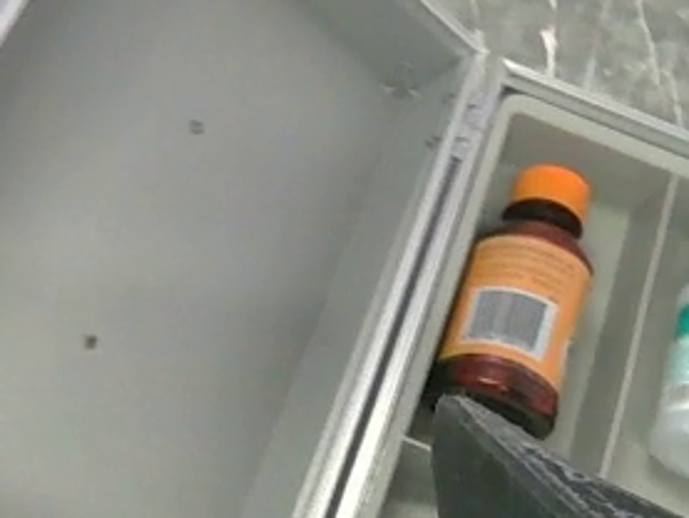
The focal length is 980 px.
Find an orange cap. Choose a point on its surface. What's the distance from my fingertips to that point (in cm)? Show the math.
Where the fingertips would meet: pixel (222, 423), depth ≈ 14.9 cm
Orange cap: pixel (550, 183), depth ≈ 35.9 cm
Forward = object depth - fingertip depth = 35.9 - 14.9 = 21.0 cm
Right of the fingertips ≈ 12.3 cm
Down from the fingertips ≈ -6.2 cm
Total distance = sqrt(forward^2 + right^2 + down^2) = sqrt(21.0^2 + 12.3^2 + (-6.2)^2) = 25.1 cm
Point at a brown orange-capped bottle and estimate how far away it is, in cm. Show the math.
Position in the image: (528, 275)
Edge pixels: (465, 275), (579, 311)
Apparent size = sqrt((579 - 465)^2 + (311 - 275)^2) = 120 px
Real size ≈ 4.0 cm
Distance from the camera = focal length * real size / apparent size = 980 * 4.0 / 120 = 32.7 cm
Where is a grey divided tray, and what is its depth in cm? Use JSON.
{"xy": [157, 255], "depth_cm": 32.3}
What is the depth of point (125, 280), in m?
0.315
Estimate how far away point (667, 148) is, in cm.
37.2
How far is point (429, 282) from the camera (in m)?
0.332
